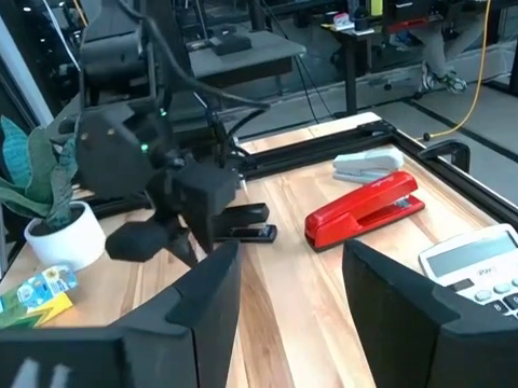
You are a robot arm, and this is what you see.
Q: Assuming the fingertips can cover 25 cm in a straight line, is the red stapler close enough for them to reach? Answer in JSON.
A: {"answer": false}
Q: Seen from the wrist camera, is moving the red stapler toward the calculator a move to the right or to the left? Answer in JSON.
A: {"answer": "right"}
